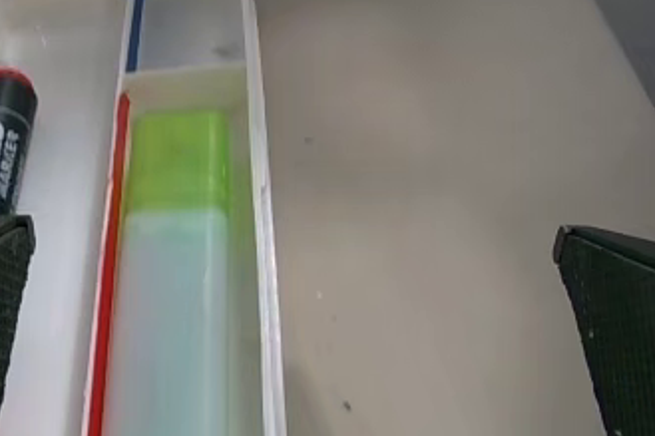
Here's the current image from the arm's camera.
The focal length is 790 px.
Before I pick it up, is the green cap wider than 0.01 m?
Yes
